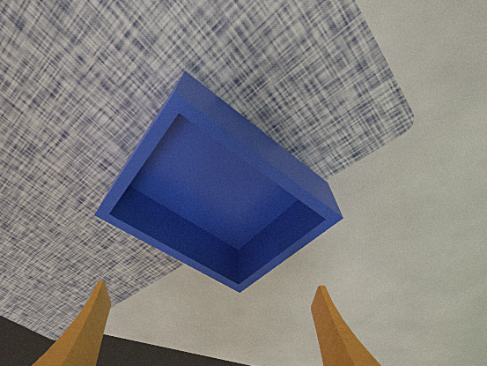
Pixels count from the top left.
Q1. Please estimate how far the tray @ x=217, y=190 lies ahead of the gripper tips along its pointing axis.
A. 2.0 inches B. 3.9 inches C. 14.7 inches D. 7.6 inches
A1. B

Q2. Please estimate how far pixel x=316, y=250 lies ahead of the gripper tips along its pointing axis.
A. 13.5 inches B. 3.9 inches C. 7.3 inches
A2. B

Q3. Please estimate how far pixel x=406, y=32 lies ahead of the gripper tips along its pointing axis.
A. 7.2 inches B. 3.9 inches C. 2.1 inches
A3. B

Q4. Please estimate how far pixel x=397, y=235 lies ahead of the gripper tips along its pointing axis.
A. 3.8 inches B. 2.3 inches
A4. A

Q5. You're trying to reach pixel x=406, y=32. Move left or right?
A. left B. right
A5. B

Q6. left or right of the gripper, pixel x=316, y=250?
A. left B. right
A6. B

